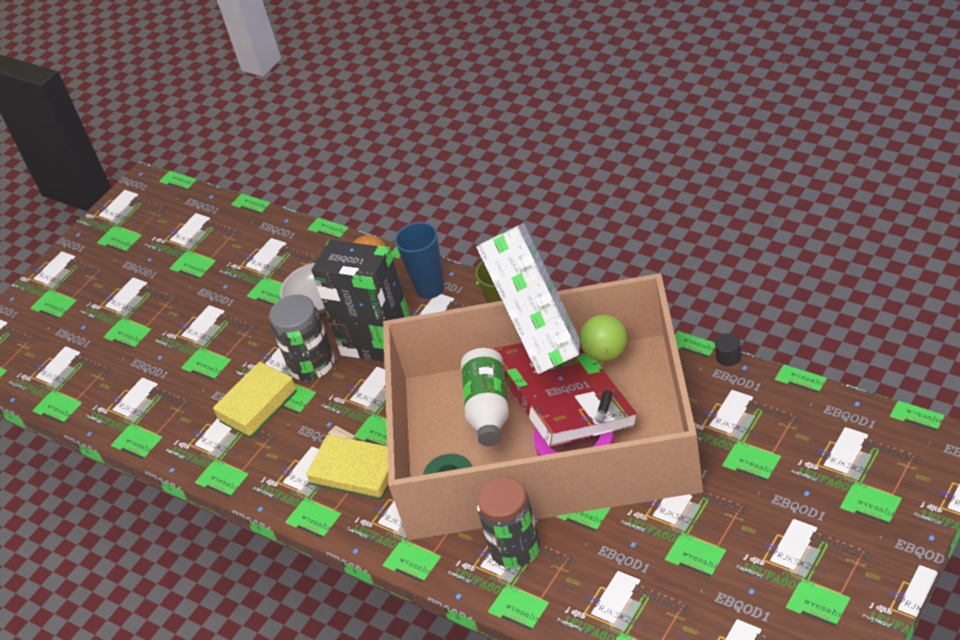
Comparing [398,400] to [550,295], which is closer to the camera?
[550,295]

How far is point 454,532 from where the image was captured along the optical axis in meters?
2.059

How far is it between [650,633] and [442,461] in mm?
394

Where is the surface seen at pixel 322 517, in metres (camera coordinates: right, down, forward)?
(-0.217, 0.273, 2.117)

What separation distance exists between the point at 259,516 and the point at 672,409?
23.41 inches

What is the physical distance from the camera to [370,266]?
2.181 m

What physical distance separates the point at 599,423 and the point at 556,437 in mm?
63

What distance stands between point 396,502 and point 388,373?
20.0 cm

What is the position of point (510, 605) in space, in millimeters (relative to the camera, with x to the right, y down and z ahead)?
(39, 366, 1964)

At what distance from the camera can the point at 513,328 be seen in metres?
2.208

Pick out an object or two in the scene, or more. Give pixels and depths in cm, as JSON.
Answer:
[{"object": "sponge", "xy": [350, 467], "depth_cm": 213.7}, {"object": "jar", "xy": [508, 522], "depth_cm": 193.1}]

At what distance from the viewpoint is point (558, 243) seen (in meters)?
3.500

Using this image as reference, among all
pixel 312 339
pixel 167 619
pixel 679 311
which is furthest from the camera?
pixel 679 311

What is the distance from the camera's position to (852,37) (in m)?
3.834

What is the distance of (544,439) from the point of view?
80.16 inches

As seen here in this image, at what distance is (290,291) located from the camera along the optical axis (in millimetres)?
2425

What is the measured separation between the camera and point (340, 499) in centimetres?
213.3

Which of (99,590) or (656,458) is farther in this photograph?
(99,590)
